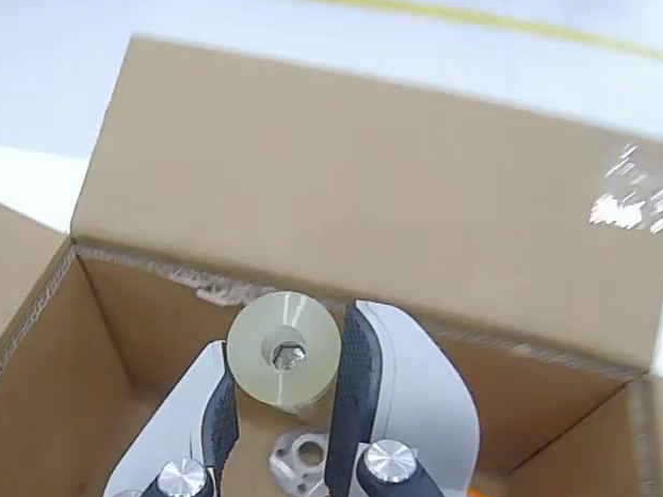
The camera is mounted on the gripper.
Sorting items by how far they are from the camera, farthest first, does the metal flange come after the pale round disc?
no
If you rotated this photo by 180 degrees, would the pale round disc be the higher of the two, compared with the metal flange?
no
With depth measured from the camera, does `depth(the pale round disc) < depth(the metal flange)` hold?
yes
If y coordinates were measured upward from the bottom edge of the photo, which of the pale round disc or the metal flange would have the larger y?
the pale round disc
